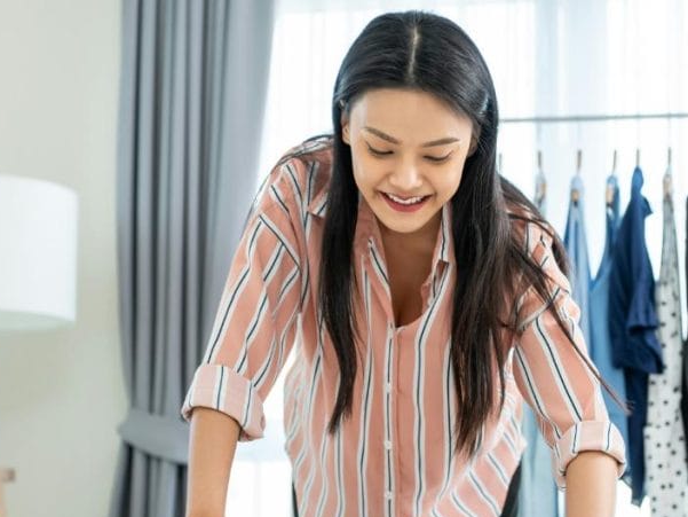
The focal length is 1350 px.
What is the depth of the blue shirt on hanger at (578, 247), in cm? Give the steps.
Edge pixels: (574, 174), (589, 343)
Actual size ≈ 39.8 cm
Apparent size = √((589 − 574)² + (343 − 174)²) = 170 px
Depth = focal length × actual size ÷ apparent size = 1350 × 39.8 ÷ 170 = 316.1 cm
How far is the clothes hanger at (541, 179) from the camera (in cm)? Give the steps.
Edge pixels: (542, 152), (537, 207)
Actual size ≈ 13.3 cm
Apparent size = √((542 − 537)² + (207 − 152)²) = 55 px
Depth = focal length × actual size ÷ apparent size = 1350 × 13.3 ÷ 55 = 326.5 cm
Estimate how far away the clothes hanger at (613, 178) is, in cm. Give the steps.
Edge pixels: (613, 151), (613, 212)
Actual size ≈ 14.3 cm
Apparent size = 212 − 151 = 61 px
Depth = focal length × actual size ÷ apparent size = 1350 × 14.3 ÷ 61 = 316.5 cm
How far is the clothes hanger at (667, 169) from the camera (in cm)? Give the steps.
Edge pixels: (667, 147), (667, 198)
Actual size ≈ 12.1 cm
Apparent size = 198 − 147 = 51 px
Depth = focal length × actual size ÷ apparent size = 1350 × 12.1 ÷ 51 = 320.3 cm
